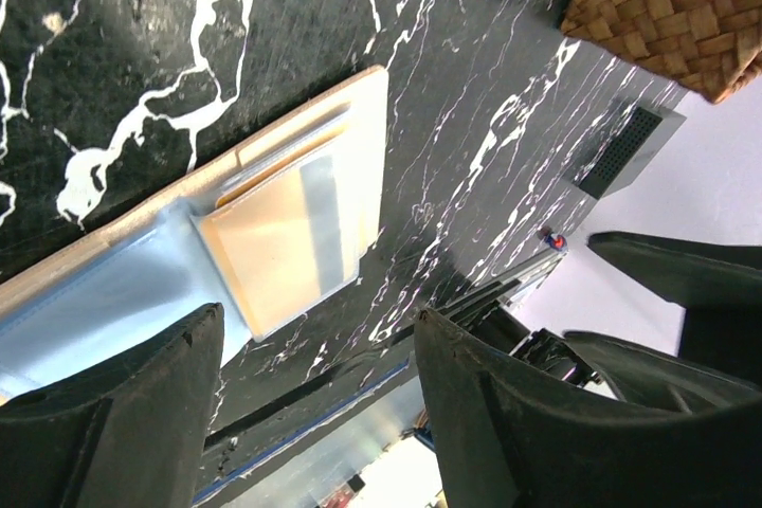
(1) Gust hitting the woven basket at <704, 42> on its outward-facing side: would it move right or left in the photo?
Solution: left
(2) Which half of the photo should I crop off to keep the part of the tan bifold card holder at <249, 237>, right or left?
Solution: right
